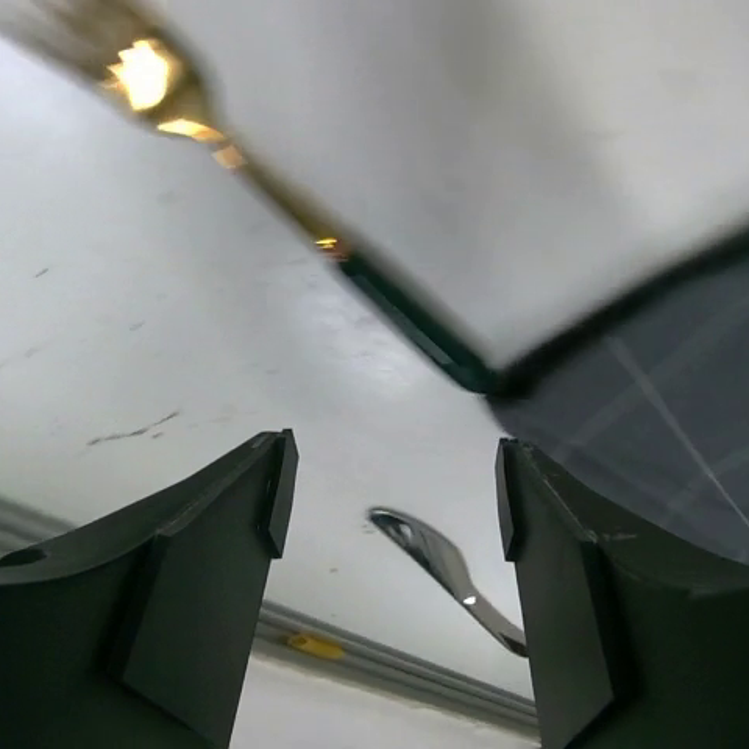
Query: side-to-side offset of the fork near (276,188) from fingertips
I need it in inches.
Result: left by 1.5 inches
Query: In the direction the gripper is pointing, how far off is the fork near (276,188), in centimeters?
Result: about 8.0 centimeters
